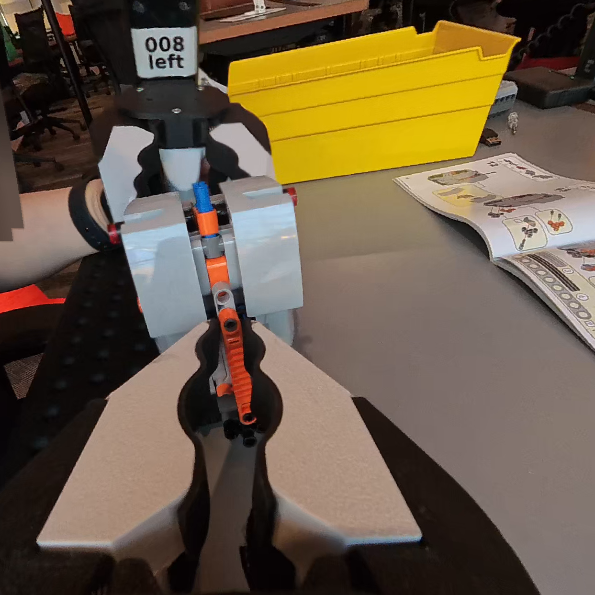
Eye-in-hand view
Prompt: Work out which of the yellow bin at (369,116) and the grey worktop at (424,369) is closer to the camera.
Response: The grey worktop.

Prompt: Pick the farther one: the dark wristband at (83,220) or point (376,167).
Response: Point (376,167).

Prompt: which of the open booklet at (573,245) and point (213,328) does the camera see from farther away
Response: The open booklet at (573,245).

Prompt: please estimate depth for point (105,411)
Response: 0.082 meters.

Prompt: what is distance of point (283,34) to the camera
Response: 1.541 meters.

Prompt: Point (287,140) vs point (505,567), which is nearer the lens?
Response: Point (505,567).

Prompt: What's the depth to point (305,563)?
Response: 0.066 meters.

